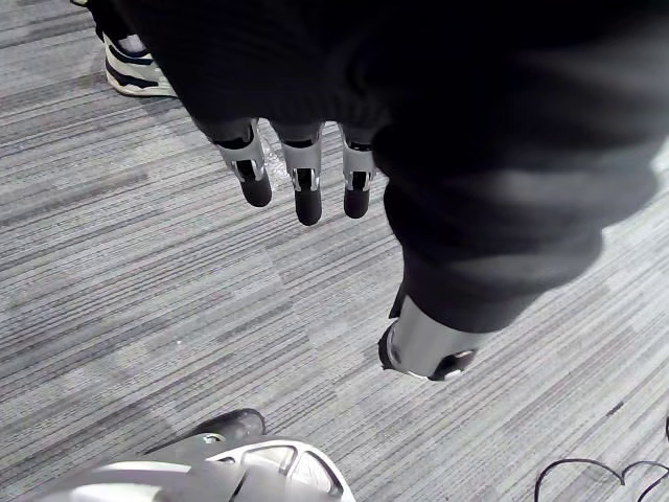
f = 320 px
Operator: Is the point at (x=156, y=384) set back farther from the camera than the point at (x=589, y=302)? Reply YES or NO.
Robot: NO.
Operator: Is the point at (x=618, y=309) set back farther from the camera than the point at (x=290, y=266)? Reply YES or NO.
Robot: YES.
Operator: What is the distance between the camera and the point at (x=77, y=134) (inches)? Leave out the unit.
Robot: 21.3
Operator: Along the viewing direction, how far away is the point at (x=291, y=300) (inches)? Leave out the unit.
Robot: 23.3
